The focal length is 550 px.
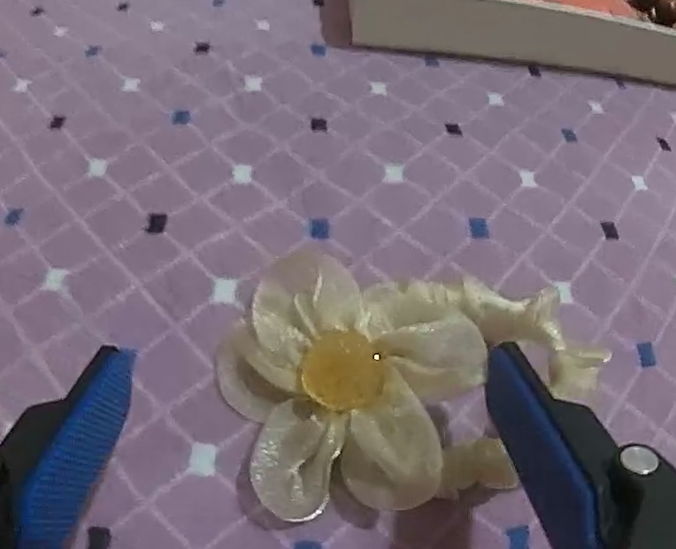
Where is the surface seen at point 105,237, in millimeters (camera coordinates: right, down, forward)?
(-76, -11, 167)

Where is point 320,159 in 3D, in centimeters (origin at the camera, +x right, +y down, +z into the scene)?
(-0.6, -4.2, 19.5)

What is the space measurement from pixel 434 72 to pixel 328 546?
19.7cm

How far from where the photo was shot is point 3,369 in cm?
13.5

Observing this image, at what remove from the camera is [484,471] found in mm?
132

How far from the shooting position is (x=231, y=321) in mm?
155

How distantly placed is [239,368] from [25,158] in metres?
0.121

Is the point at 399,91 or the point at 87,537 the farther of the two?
the point at 399,91

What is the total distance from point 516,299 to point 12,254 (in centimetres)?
16.5

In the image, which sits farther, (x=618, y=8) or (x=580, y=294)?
(x=618, y=8)

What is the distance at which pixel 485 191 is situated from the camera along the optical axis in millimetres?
193

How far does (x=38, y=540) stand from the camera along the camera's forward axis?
6.7cm

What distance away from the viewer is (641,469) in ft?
0.240

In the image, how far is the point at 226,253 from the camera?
169 mm

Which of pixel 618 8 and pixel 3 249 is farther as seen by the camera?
pixel 618 8

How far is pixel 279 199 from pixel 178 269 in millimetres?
43

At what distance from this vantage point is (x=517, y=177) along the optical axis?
0.198 meters

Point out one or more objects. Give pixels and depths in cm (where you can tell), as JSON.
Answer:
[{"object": "white shallow tray", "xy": [552, 36], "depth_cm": 23.1}, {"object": "purple quilted bedspread", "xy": [39, 116], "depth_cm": 19.6}, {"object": "cream fabric flower hair tie", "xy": [349, 399]}]
